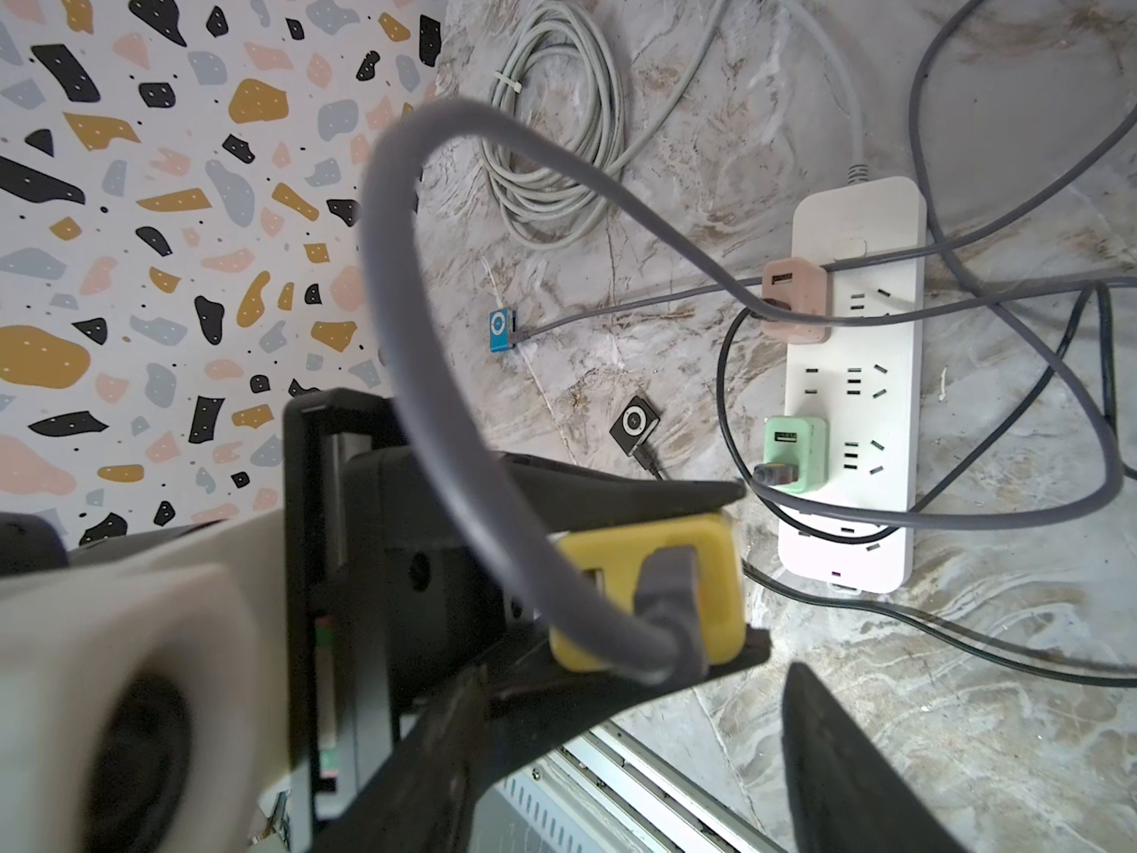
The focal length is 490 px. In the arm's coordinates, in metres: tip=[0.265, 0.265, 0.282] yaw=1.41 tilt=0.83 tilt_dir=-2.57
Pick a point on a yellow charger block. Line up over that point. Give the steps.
Yellow charger block: pixel (722, 584)
Spot straight below the gripper: (639, 689)
Error right in the image ~ 0.014 m
Error up in the image ~ 0.019 m
Image right, in the arm's axes = (cos(yaw), sin(yaw)) = (cos(1.41), sin(1.41)) = (0.160, 0.987)
Image up, in the arm's axes = (-sin(yaw), cos(yaw)) = (-0.987, 0.160)
Move = error right * image right + error up * image up = 0.014 * (0.160, 0.987) + 0.019 * (-0.987, 0.160) = (-0.017, 0.017) m
Goal = tip + move = (0.265, 0.265) + (-0.017, 0.017) = (0.248, 0.282) m
Distance to move = sqrt((-0.017)**2 + 0.017**2) = 0.024 m
Lined up before the move (within 0.02 m)? 0.024 >= 0.02, so no
